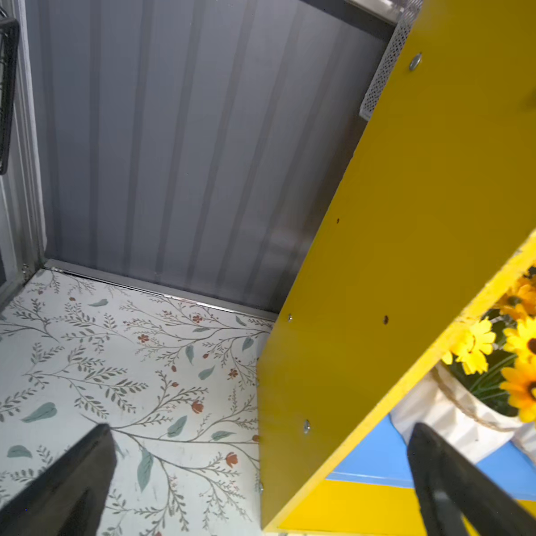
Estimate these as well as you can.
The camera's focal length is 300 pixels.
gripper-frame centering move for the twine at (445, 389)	Right: 15.8 centimeters; down: 11.4 centimeters.
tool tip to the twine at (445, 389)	23.0 centimeters.
